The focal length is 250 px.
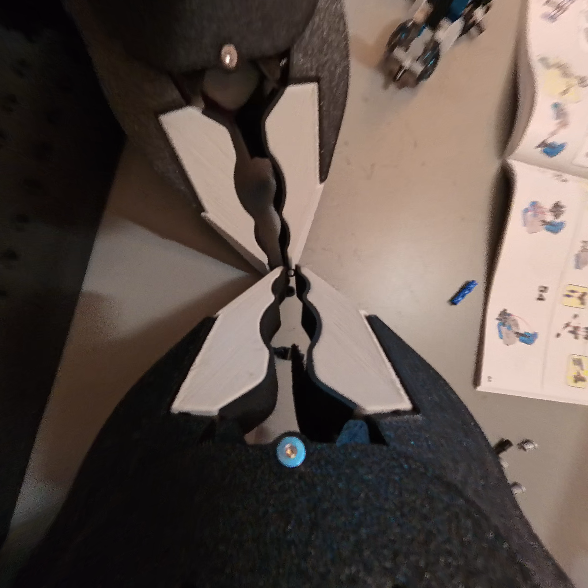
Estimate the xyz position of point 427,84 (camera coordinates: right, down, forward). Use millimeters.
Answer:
(104, -164, 193)

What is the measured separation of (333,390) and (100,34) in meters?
0.132

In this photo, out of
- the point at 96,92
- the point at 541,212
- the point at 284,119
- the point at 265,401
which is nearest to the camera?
the point at 265,401

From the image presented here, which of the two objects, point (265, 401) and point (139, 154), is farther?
point (139, 154)

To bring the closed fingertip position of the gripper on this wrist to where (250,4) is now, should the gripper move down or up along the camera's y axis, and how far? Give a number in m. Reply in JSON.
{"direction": "up", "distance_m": 0.078}

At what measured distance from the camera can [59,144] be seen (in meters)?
0.144

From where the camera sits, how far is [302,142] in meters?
0.112

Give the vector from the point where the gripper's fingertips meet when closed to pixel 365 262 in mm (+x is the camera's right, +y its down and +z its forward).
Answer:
(54, -8, 32)

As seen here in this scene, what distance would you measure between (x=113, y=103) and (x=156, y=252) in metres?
0.091

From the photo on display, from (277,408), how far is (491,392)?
0.548 feet

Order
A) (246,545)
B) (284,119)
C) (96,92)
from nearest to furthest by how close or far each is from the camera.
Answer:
(246,545)
(284,119)
(96,92)

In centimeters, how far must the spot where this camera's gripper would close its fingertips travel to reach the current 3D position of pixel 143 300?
10.2

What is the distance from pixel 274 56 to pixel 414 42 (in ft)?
0.500

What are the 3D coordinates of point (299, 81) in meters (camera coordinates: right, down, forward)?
(0.002, -0.085, 0.098)

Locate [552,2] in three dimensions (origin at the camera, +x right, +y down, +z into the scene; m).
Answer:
(0.213, -0.240, 0.203)

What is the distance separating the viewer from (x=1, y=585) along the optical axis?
0.151 metres

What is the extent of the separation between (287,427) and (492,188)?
0.244 meters

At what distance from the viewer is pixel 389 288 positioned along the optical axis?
0.186m

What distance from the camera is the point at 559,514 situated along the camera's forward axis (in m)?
0.197

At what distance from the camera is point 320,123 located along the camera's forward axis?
10.9 cm

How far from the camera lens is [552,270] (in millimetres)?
194

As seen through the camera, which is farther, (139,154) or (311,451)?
(139,154)

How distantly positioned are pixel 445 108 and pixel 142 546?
28.2cm

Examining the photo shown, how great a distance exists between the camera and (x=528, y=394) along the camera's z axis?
195 millimetres

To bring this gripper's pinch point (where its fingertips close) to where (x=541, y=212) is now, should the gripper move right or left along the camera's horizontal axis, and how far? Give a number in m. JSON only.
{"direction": "right", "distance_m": 0.189}

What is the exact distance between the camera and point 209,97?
114mm

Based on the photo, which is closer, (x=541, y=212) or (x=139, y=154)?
(x=139, y=154)
